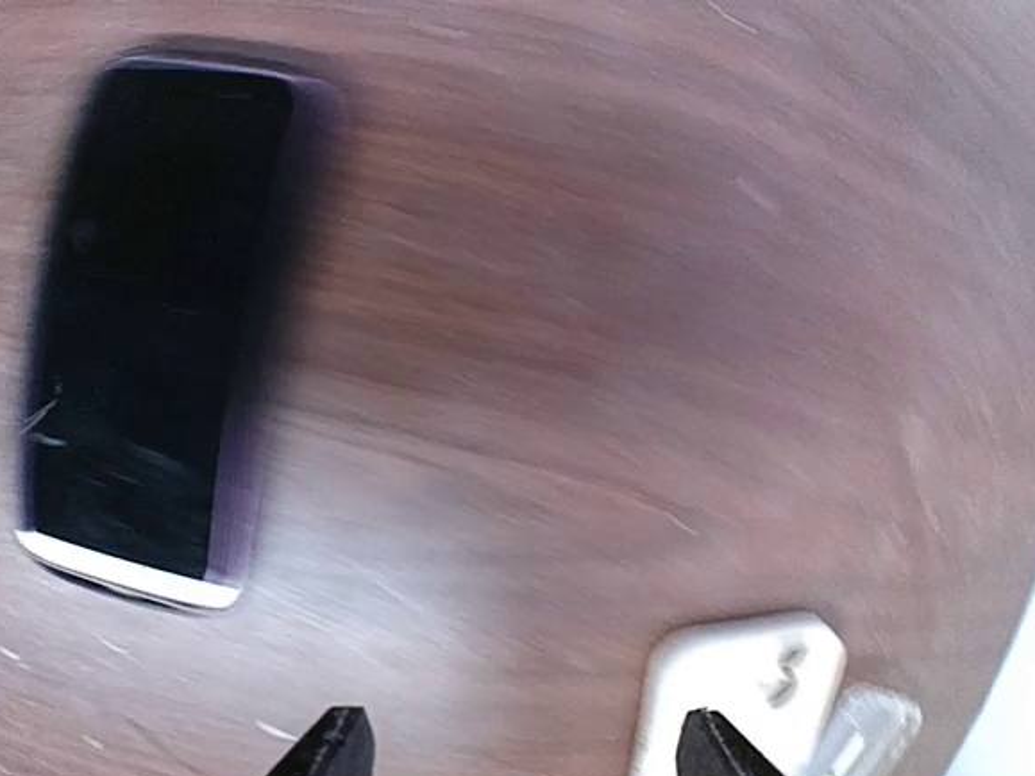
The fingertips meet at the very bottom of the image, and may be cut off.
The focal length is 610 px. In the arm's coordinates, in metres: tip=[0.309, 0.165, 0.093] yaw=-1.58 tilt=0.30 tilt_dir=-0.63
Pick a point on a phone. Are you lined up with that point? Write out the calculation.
Phone: pixel (202, 142)
Where the gripper would land: (472, 563)
Offset right in the picture ≈ -0.068 m
Offset up in the picture ≈ 0.120 m
Picture right, in the arm's axes = (cos(yaw), sin(yaw)) = (cos(-1.58), sin(-1.58)) = (-0.009, -1.000)
Picture up, in the arm's axes = (-sin(yaw), cos(yaw)) = (1.000, -0.009)
Move = offset right × picture right + offset up × picture up = -0.068 × (-0.009, -1.000) + 0.120 × (1.000, -0.009) = (0.121, 0.067) m
Target = tip + move = (0.309, 0.165) + (0.121, 0.067) = (0.430, 0.232) m
Length of the move = √(0.121² + 0.067²) = 0.138 m
Lined up (within 0.02 m)? 0.138 ≥ 0.02, so no
